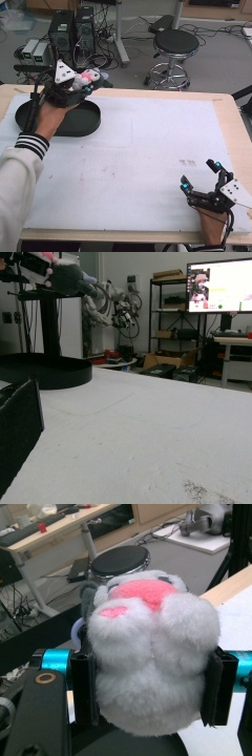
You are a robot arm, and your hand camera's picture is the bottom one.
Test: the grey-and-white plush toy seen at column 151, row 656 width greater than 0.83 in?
yes
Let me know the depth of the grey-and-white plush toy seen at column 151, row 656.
The depth is 7.4 cm.
